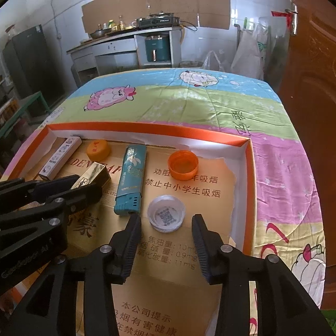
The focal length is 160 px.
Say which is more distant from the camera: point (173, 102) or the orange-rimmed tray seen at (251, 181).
point (173, 102)
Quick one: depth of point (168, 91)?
approximately 28.0cm
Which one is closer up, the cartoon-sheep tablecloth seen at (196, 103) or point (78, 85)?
the cartoon-sheep tablecloth seen at (196, 103)
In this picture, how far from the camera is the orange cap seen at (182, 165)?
approximately 15.7cm
